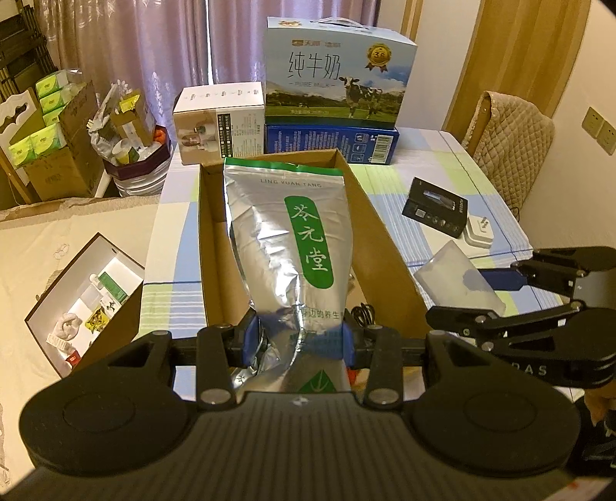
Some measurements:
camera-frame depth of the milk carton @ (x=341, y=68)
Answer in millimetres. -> Its depth is about 437mm.
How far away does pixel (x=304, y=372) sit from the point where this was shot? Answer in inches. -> That's 4.7in.
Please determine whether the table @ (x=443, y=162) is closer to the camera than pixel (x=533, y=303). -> No
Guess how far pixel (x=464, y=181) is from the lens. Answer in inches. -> Estimated at 24.4in.
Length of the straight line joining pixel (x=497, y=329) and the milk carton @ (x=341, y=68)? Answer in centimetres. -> ~47.5cm
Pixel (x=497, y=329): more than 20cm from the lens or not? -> No
